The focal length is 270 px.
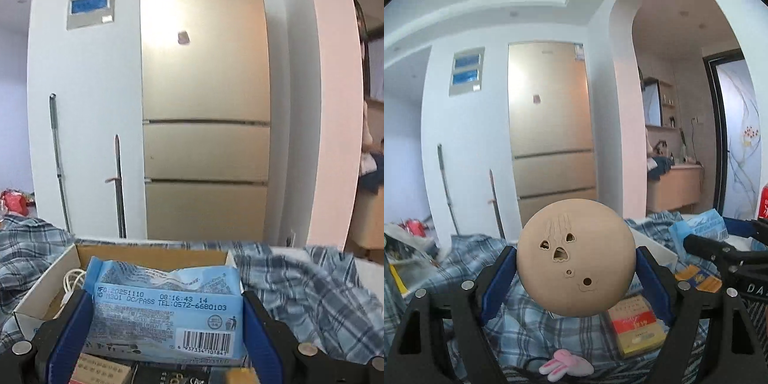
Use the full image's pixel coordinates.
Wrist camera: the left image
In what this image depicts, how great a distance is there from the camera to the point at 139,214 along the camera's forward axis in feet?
5.639

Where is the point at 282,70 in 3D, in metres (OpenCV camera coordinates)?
(0.559, -0.746, 1.479)

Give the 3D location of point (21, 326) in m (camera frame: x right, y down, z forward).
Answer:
(-0.175, 0.137, 0.216)

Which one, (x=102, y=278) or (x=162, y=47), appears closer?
(x=102, y=278)

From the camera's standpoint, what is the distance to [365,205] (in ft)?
3.965

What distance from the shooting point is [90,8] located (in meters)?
1.387

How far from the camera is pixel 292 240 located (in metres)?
1.454

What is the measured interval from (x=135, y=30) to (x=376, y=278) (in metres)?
1.682

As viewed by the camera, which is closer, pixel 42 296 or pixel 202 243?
pixel 42 296

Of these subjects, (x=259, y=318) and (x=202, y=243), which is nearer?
(x=259, y=318)

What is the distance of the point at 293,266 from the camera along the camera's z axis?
358mm

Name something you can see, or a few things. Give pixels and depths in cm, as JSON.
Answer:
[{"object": "light blue tissue pack", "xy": [162, 309], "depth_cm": 10.0}, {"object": "open cardboard box", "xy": [39, 305], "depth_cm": 26.1}]

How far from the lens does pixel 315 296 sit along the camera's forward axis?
297 millimetres

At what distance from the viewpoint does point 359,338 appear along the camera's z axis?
212 mm

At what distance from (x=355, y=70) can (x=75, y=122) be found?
1.621 m

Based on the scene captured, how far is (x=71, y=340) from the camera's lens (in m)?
0.078

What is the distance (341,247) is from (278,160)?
2.114 feet

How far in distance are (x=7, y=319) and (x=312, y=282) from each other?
38.6 centimetres
